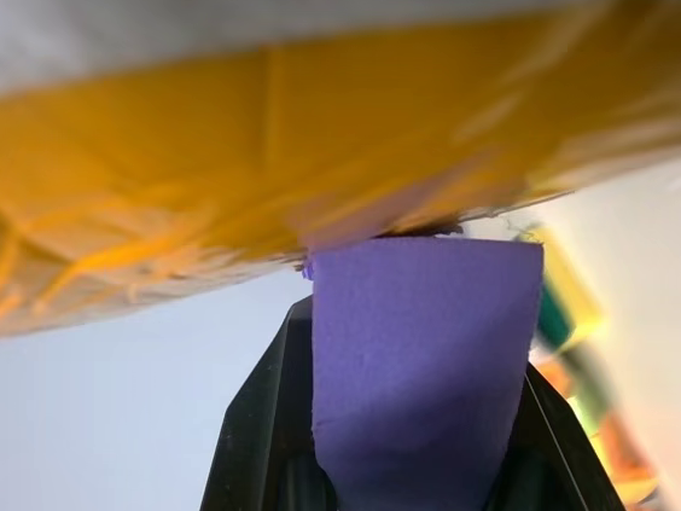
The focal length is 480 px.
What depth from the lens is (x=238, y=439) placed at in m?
0.06

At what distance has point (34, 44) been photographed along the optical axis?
35 millimetres

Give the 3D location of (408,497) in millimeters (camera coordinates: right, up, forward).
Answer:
(9, -33, 65)

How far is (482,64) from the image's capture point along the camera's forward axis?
1.37 inches

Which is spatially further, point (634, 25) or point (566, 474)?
point (566, 474)

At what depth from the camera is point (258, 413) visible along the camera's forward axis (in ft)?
0.22

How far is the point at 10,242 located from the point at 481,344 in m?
0.05

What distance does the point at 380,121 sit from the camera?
1.48 inches

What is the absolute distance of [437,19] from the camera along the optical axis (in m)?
0.03

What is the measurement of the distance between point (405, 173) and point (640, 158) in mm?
28

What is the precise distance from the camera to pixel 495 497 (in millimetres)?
67

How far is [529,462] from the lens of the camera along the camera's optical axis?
0.06 metres

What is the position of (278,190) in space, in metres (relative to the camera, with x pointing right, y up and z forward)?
(-0.006, 0.006, 0.044)

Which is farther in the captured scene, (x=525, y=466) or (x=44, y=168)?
(x=525, y=466)

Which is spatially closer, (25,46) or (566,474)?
(25,46)

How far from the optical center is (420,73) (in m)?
0.04

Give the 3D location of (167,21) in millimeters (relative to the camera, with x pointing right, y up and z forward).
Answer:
(-12, 17, 34)

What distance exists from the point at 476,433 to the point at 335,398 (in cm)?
1.9

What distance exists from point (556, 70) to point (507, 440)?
0.151 ft

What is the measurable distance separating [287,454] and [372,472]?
12mm

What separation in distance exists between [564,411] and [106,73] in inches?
2.75
